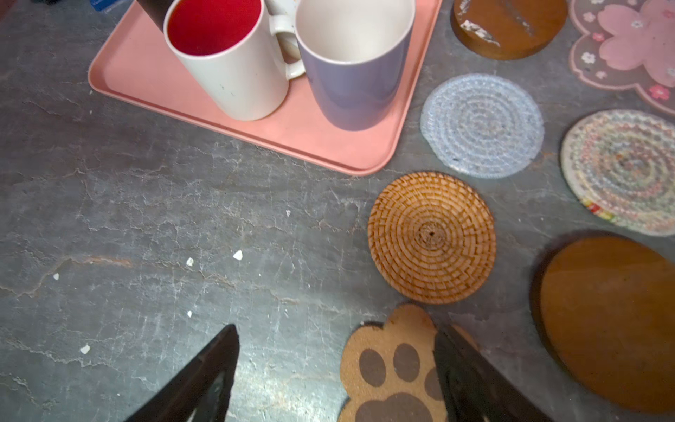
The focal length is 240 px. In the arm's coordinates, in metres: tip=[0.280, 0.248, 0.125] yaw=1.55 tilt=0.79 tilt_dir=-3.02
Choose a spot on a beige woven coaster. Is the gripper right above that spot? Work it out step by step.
Beige woven coaster: at (432, 239)
Spot straight below the gripper: (349, 312)
Error right in the picture ~ 0.073 m
Error up in the picture ~ 0.055 m
Picture right, in the arm's axes = (cos(yaw), sin(yaw)) = (cos(1.55), sin(1.55)) = (0.021, 1.000)
Picture up, in the arm's axes = (-sin(yaw), cos(yaw)) = (-1.000, 0.021)
Move = error right * picture right + error up * picture up = 0.073 * (0.021, 1.000) + 0.055 * (-1.000, 0.021) = (-0.053, 0.074) m
Target = tip + move = (0.280, 0.248) + (-0.053, 0.074) = (0.227, 0.322) m
Distance to move = sqrt((-0.053)**2 + 0.074**2) = 0.091 m
Lined up (within 0.02 m)? 0.091 >= 0.02, so no
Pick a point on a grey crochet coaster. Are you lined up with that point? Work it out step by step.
Grey crochet coaster: at (481, 125)
Spot straight below the gripper: (349, 312)
Error right in the picture ~ 0.130 m
Error up in the picture ~ 0.154 m
Picture right, in the arm's axes = (cos(yaw), sin(yaw)) = (cos(1.55), sin(1.55)) = (0.021, 1.000)
Picture up, in the arm's axes = (-sin(yaw), cos(yaw)) = (-1.000, 0.021)
Move = error right * picture right + error up * picture up = 0.130 * (0.021, 1.000) + 0.154 * (-1.000, 0.021) = (-0.151, 0.133) m
Target = tip + move = (0.280, 0.248) + (-0.151, 0.133) = (0.129, 0.381) m
Distance to move = sqrt((-0.151)**2 + 0.133**2) = 0.201 m
Lined up (within 0.02 m)? 0.201 >= 0.02, so no
